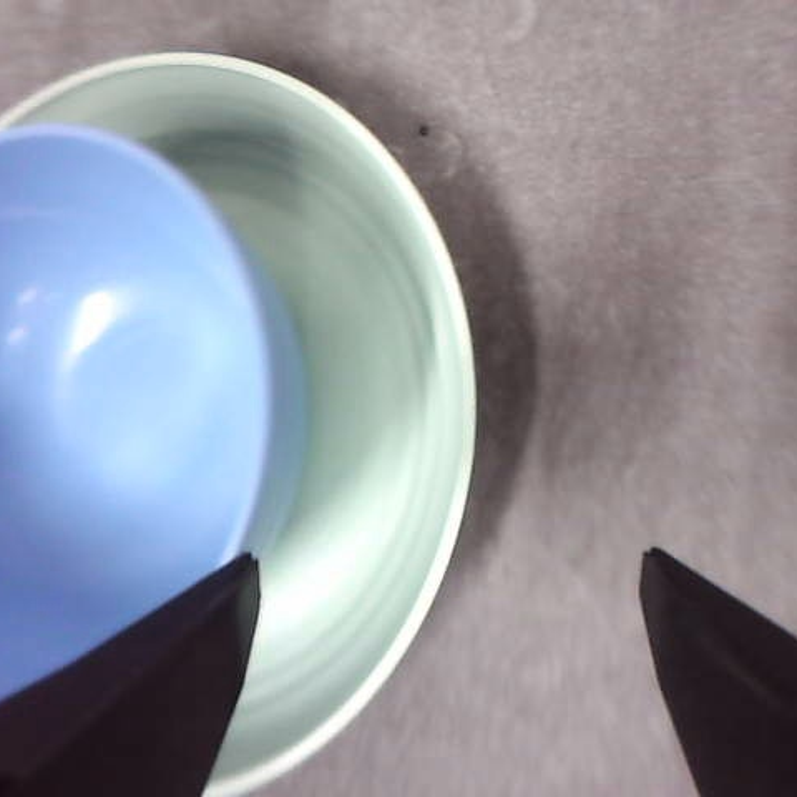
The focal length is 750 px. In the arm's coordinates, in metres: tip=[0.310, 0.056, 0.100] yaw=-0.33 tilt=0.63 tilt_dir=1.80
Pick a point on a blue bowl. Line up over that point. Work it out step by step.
Blue bowl: pixel (108, 415)
Where the gripper would land: (556, 553)
Gap right in the picture ≈ -0.143 m
Gap up in the picture ≈ 0.040 m
Picture right, in the arm's axes = (cos(yaw), sin(yaw)) = (cos(-0.33), sin(-0.33)) = (0.946, -0.324)
Picture up, in the arm's axes = (-sin(yaw), cos(yaw)) = (0.324, 0.946)
Move = gap right × picture right + gap up × picture up = -0.143 × (0.946, -0.324) + 0.040 × (0.324, 0.946) = (-0.122, 0.084) m
Target = tip + move = (0.310, 0.056) + (-0.122, 0.084) = (0.188, 0.140) m
Length of the move = √((-0.122)² + 0.084²) = 0.148 m
Lined up already (within 0.02 m)? 0.148 ≥ 0.02, so no
